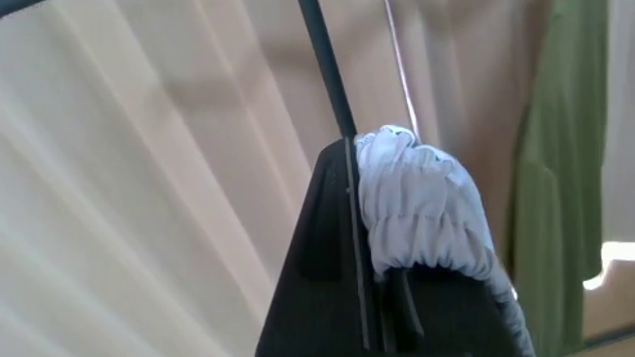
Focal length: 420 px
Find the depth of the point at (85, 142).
Somewhere near 63 cm.

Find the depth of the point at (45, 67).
Somewhere near 56 cm.

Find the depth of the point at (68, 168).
Somewhere near 65 cm.

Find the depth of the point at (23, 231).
Somewhere near 71 cm.

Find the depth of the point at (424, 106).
Somewhere near 71 cm.

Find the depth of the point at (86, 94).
Somewhere near 59 cm.

